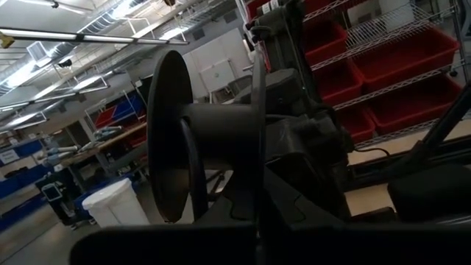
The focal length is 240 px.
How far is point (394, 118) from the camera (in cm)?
168.6
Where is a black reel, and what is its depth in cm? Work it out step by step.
Location: (207, 136)
Opposite edges: (148, 135), (264, 137)
Size in the image = sqrt((264 - 148)**2 + (137 - 135)**2) = 116 px
Actual size ~ 4.7 cm
Distance = focal length * actual size / size in the image = 240 * 4.7 / 116 = 9.7 cm
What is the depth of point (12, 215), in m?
3.58
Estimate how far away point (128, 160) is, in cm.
345.1
